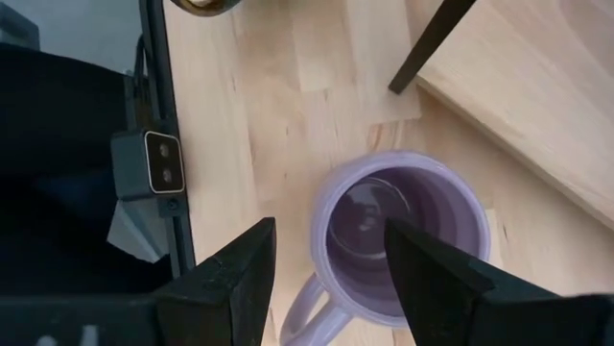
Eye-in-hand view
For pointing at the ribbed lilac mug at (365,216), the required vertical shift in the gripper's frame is down.
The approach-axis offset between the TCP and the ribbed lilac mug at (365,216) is 12.1 cm.
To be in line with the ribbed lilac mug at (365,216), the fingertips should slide 3.7 cm right.
